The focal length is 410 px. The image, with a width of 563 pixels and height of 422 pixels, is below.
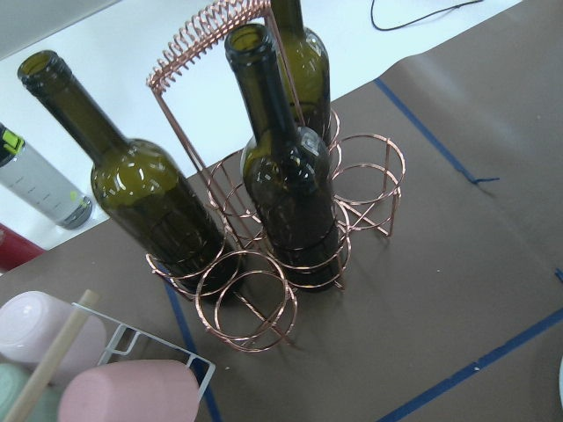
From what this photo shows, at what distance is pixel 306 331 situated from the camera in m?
0.411

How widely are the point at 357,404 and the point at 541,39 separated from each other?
0.540 meters

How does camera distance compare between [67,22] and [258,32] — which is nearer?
[258,32]

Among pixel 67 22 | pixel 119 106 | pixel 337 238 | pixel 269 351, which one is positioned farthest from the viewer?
pixel 67 22

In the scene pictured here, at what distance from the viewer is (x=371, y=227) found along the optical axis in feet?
1.489

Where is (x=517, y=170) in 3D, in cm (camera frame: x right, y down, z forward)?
(27.1, -5.0, 47.0)

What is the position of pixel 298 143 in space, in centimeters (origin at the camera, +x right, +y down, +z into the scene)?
(1.1, -4.5, 26.2)

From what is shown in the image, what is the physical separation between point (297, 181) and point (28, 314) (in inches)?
9.89

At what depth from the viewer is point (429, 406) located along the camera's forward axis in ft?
1.214

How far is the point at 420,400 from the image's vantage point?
37.3 cm

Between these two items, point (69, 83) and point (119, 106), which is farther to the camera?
point (119, 106)

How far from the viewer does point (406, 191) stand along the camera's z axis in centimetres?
47.5

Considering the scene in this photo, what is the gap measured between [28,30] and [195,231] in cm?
73.2

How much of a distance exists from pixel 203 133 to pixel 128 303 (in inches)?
11.10

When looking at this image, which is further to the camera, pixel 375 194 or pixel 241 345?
pixel 375 194

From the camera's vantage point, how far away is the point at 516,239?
0.433 meters

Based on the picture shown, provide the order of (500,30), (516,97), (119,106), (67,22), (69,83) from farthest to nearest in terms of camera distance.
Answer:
(67,22), (119,106), (500,30), (516,97), (69,83)

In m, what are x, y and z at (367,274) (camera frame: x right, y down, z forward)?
(0.090, 0.065, 0.434)

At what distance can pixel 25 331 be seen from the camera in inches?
12.93

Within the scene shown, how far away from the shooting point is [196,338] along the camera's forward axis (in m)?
0.425

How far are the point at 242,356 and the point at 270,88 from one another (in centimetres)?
28.0

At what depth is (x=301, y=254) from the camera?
349 millimetres

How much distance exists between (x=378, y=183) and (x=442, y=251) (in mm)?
105
